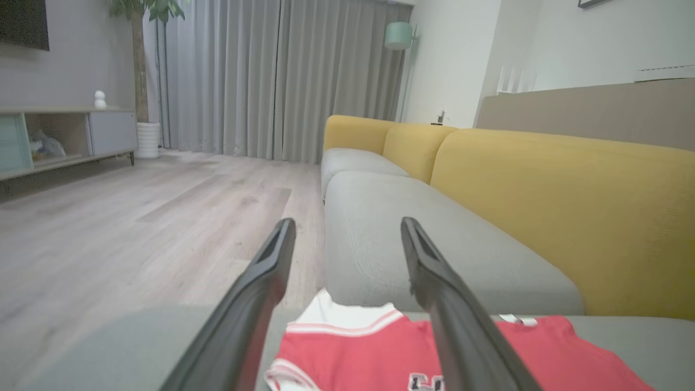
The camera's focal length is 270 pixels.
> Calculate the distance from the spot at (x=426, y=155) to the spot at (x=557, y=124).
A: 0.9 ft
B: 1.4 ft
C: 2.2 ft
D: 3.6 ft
C
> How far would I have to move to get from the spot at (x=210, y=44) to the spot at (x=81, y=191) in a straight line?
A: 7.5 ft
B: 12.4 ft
A
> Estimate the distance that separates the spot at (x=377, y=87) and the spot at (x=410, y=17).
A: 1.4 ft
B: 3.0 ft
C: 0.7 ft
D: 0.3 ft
B
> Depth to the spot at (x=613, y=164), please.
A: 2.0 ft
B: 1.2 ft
A
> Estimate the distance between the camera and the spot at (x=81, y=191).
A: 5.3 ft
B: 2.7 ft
A
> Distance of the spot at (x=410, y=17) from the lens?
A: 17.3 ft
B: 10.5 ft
B
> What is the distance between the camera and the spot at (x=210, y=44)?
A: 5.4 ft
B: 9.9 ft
B
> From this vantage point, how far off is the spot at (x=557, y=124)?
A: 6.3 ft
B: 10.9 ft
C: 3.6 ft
C
